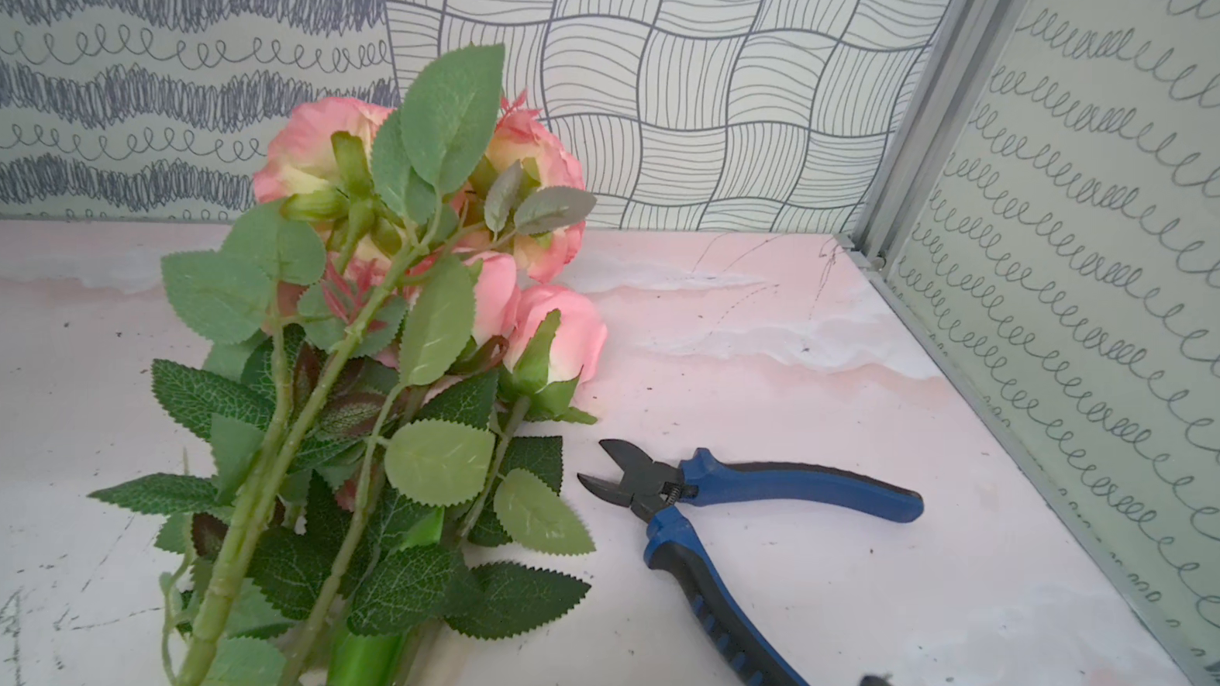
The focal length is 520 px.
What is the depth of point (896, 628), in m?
0.209
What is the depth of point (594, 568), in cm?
21.6
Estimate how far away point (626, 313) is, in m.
0.337
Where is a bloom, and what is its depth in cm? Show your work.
Position in the image: (298, 171)
Edge pixels: (282, 198), (353, 99)
Span in the image = sqrt((353 - 282)^2 + (198 - 99)^2) = 122 px
Real span: about 4.9 cm
Depth = focal length * real span / span in the image = 520 * 4.9 / 122 = 20.9 cm
